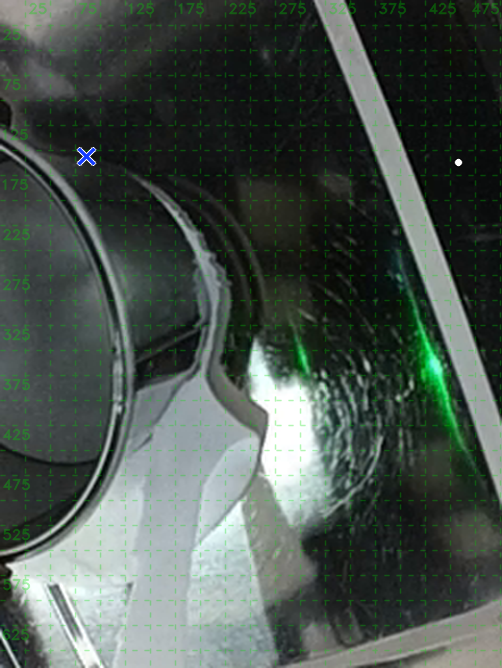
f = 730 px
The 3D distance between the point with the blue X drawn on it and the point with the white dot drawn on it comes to 0.061m.
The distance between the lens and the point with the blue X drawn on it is 0.119m.
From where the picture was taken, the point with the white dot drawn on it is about 0.106m away.
